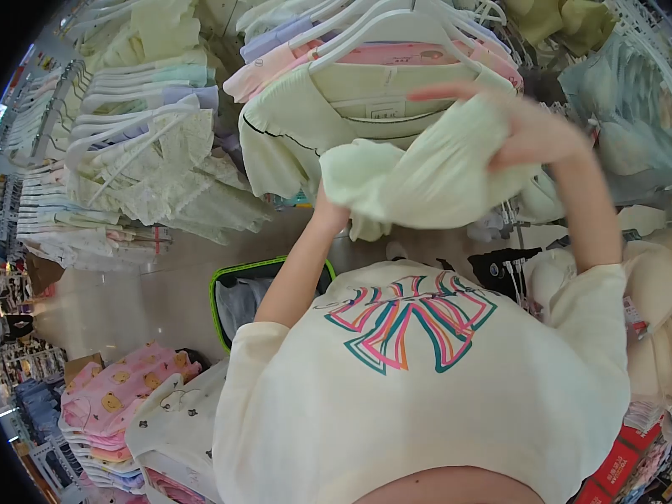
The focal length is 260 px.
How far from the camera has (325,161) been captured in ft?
0.891

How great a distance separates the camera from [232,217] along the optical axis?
75.5 cm

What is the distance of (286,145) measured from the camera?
0.379 m

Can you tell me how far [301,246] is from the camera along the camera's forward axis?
33.0cm

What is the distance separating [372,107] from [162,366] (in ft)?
3.618

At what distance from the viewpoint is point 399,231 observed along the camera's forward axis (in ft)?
4.351

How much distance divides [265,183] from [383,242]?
0.883 metres

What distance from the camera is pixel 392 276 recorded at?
0.343 meters

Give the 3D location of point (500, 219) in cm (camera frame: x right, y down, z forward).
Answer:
(54.1, -11.5, 72.8)

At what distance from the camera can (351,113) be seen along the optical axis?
33.3cm

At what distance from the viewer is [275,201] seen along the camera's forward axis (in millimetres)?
1172

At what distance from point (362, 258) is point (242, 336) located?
969 millimetres

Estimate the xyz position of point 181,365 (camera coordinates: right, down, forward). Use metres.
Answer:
(-0.666, 0.462, 0.872)

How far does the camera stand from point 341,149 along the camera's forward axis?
0.264 m

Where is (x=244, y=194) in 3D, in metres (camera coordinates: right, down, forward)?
(-0.265, -0.164, 0.696)
